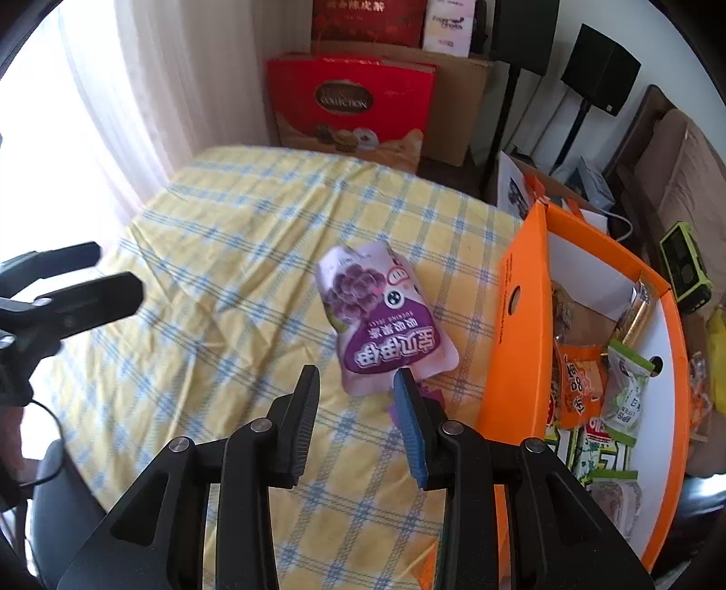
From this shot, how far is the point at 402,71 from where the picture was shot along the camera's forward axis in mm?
342

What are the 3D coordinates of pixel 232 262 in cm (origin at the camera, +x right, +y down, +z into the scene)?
(-9.8, -3.1, 20.7)

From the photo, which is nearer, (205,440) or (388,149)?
(205,440)

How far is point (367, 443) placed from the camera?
0.148 metres

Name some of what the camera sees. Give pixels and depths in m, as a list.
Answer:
- desk (236, 254): 0.211 m
- orange box (522, 346): 0.122 m
- purple grape jelly pouch (378, 318): 0.166 m

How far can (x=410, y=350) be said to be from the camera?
15.6 centimetres

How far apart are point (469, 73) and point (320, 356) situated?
1.811ft

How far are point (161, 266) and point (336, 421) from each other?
0.199m

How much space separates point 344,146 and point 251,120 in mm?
210

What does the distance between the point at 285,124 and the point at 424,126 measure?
29.5 centimetres

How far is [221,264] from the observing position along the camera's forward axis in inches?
8.12

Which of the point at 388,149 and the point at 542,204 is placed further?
the point at 388,149

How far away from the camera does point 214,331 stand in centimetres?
17.8

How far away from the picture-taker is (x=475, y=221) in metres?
0.235

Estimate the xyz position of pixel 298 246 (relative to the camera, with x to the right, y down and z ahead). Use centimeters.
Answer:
(-4.5, -4.3, 21.5)

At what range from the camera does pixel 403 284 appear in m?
0.172

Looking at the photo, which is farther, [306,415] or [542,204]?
[542,204]

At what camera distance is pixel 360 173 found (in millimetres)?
256
